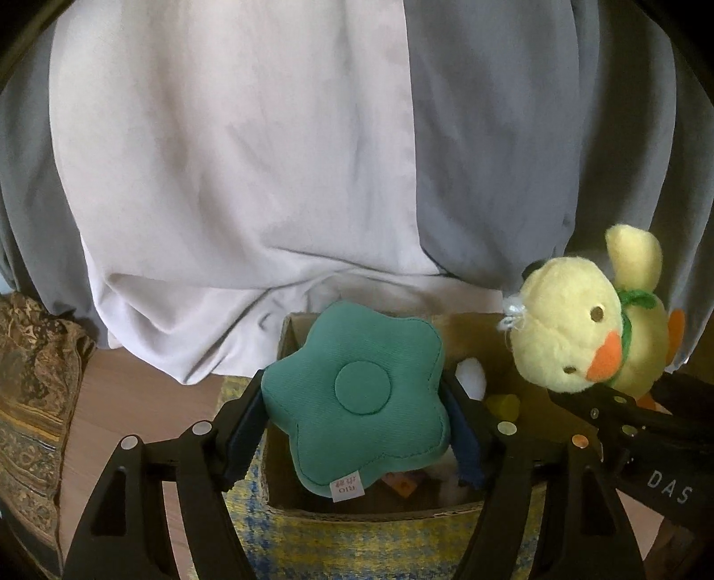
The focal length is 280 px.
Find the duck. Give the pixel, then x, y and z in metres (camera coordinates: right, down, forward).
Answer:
(576, 326), at (0.079, 0.008, 0.074)

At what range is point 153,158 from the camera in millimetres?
150

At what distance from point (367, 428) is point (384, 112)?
301 millimetres

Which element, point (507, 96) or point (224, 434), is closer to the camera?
point (224, 434)

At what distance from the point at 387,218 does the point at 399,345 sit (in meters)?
0.253

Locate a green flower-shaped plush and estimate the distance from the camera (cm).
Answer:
[357, 397], 9.2 cm

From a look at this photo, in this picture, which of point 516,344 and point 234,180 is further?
point 234,180

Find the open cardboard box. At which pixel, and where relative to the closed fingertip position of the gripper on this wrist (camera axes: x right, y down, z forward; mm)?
(286,473), offset (-43, 75, 19)

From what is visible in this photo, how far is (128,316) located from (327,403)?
0.931 ft

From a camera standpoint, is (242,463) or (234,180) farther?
(234,180)

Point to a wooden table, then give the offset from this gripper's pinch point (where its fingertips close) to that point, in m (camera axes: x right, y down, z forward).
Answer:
(130, 402), offset (-0.332, 0.112, 0.157)

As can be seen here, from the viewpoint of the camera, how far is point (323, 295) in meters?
0.387

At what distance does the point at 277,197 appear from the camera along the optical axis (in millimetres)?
250

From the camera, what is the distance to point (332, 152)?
21.5cm

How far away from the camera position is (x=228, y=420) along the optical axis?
0.254ft

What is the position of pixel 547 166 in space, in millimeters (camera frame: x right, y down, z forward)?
(196, -138, 201)

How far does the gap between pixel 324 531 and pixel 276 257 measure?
0.312 meters

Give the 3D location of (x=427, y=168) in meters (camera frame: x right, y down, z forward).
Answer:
(0.088, -0.160, 0.292)

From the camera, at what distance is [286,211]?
262 mm

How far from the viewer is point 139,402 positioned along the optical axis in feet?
0.956

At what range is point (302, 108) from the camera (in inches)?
7.04

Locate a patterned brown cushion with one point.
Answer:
[31, 379]
